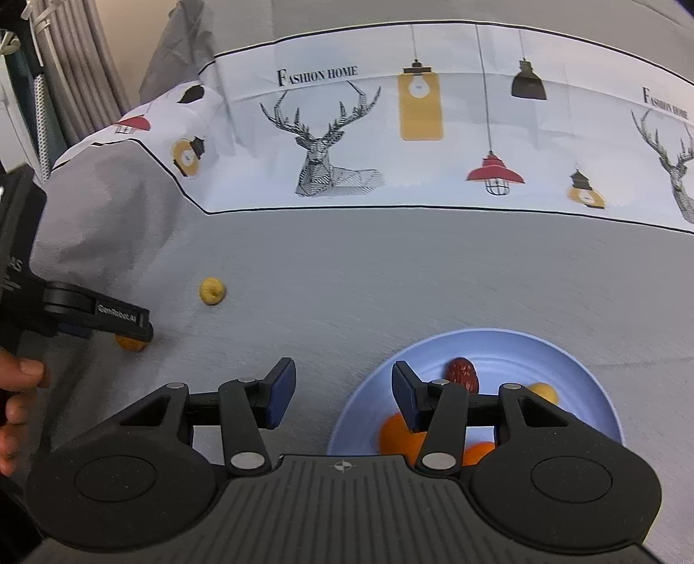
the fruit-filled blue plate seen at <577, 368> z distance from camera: 18.5 centimetres
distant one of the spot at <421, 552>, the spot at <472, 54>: the spot at <472, 54>
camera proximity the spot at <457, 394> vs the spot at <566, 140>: the spot at <457, 394>
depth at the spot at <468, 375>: 20.9 centimetres
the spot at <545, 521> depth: 3.5 centimetres
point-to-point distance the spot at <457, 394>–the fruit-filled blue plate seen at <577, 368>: 16.4 centimetres
